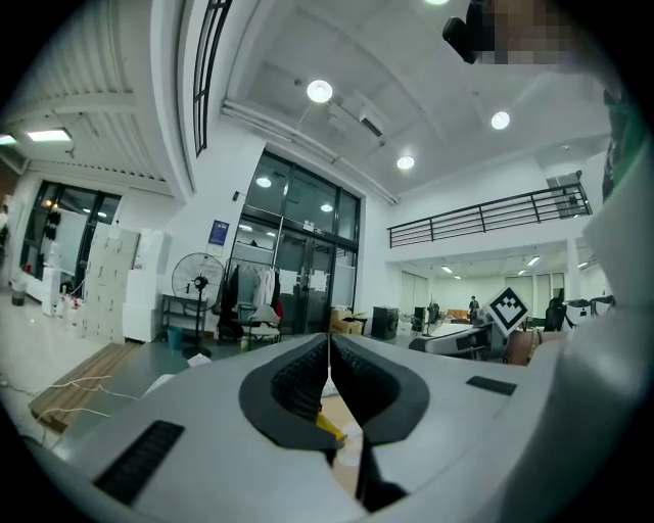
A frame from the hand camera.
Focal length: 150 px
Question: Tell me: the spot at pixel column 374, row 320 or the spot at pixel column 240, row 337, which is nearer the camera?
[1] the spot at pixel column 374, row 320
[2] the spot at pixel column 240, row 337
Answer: 2

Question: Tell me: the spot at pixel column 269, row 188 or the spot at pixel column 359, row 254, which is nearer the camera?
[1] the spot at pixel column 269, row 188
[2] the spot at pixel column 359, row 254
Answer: 1

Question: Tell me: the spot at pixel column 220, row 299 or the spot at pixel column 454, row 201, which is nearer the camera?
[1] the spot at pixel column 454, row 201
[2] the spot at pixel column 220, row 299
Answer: 2

